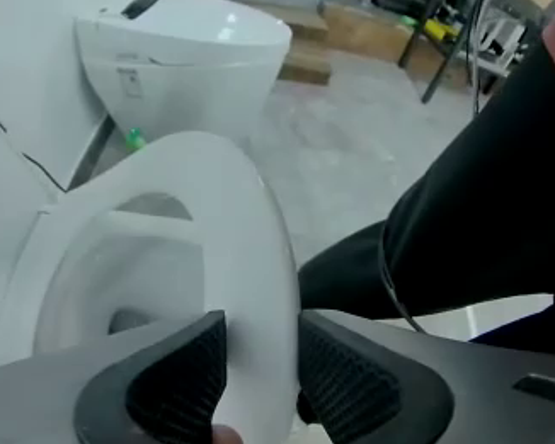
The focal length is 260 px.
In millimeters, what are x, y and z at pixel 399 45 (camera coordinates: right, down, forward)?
(866, -1184, 1442)

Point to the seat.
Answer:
(223, 215)

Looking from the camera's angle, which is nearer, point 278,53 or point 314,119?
point 278,53

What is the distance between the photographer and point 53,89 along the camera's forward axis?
509mm

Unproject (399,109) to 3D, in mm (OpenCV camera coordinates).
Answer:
(700, -616, 1307)

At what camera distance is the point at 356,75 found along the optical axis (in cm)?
139.4

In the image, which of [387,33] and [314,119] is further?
[387,33]

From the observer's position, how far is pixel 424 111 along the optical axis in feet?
4.458

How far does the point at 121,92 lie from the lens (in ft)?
2.057

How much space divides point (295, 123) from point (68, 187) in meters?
0.930

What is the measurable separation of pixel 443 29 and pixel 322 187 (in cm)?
134.9

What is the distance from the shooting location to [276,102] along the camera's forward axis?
1.138m

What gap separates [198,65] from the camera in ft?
1.904

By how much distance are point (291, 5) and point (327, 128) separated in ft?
3.346

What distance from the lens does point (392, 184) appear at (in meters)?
1.035

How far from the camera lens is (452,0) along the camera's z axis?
4.573ft

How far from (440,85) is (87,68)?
6.889 ft

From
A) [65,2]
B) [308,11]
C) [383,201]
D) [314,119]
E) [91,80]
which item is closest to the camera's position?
[65,2]
